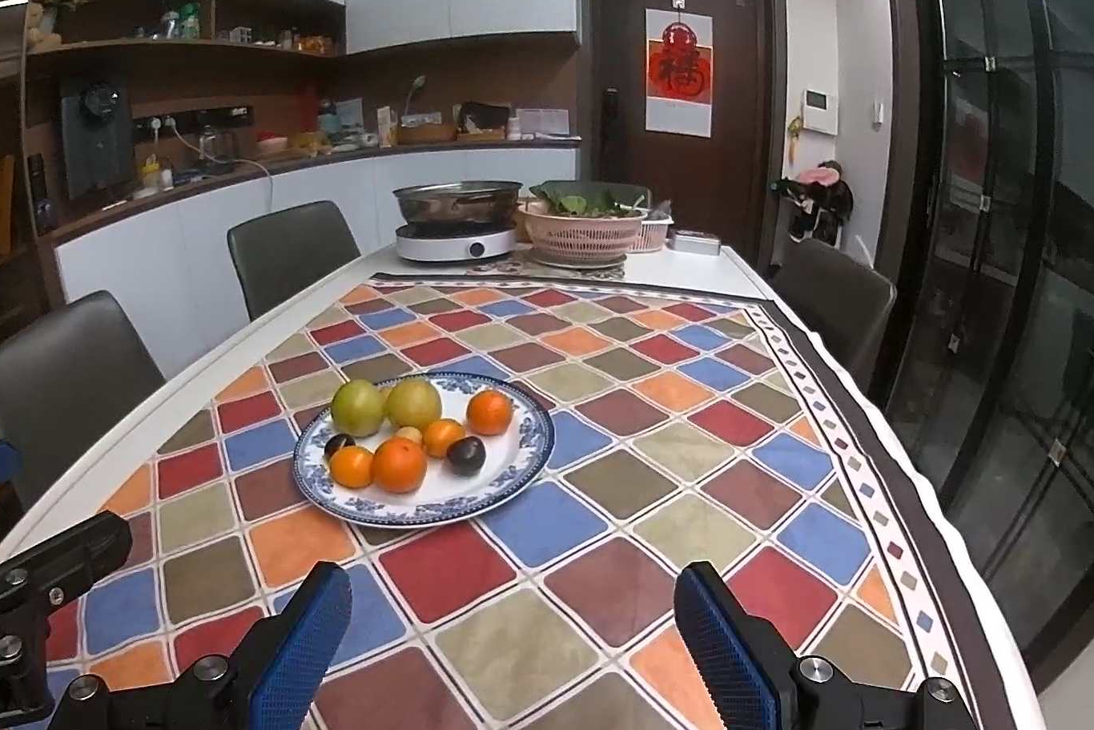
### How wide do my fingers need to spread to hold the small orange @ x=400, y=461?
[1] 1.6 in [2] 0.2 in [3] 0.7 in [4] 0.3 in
[1] 1.6 in

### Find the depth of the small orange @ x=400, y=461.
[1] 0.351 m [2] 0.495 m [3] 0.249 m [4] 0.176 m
[1] 0.351 m

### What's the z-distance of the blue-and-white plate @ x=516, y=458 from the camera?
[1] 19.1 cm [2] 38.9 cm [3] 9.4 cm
[2] 38.9 cm

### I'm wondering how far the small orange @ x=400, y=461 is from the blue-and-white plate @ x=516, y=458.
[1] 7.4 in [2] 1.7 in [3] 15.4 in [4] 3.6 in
[4] 3.6 in

